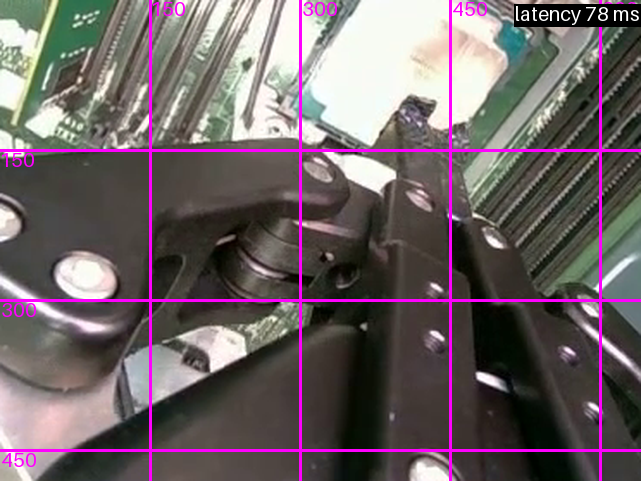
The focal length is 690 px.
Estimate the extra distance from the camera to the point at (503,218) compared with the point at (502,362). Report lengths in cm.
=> 11.4 centimetres
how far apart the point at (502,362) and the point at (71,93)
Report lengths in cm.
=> 14.5 centimetres
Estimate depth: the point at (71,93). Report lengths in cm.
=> 19.1 centimetres
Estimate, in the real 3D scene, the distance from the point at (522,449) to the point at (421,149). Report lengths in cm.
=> 7.9 centimetres
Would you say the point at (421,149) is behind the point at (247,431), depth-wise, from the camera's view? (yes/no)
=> Yes
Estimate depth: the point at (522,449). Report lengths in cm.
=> 8.4 centimetres
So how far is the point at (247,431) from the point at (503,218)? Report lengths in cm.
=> 16.1 centimetres
